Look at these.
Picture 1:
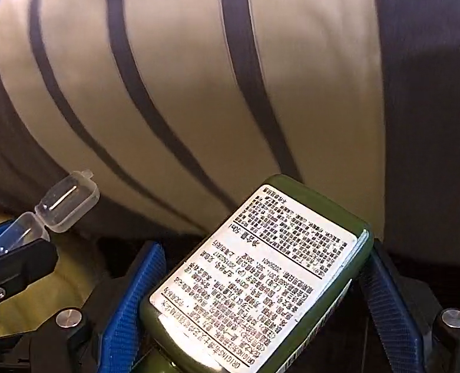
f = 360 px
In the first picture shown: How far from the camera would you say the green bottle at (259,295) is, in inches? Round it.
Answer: 3 inches.
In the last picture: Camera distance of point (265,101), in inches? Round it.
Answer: 5 inches.
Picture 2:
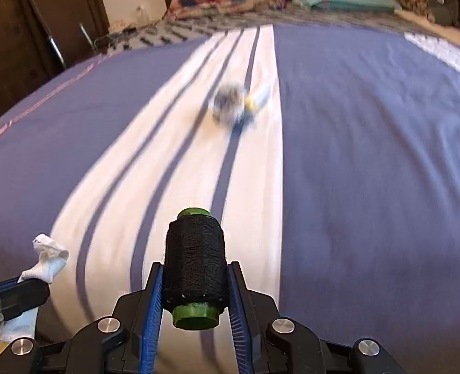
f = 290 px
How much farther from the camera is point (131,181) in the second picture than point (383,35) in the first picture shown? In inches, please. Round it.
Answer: 6 inches.
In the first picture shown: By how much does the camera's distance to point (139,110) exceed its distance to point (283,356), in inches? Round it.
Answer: 3 inches.
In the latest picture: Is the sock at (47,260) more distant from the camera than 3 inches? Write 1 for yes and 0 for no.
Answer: 1
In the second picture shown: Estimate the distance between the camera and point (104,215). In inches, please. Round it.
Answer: 9 inches.
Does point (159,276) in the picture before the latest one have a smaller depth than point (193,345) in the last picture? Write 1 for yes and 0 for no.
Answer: 1
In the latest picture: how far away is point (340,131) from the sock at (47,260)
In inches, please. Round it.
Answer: 11 inches.
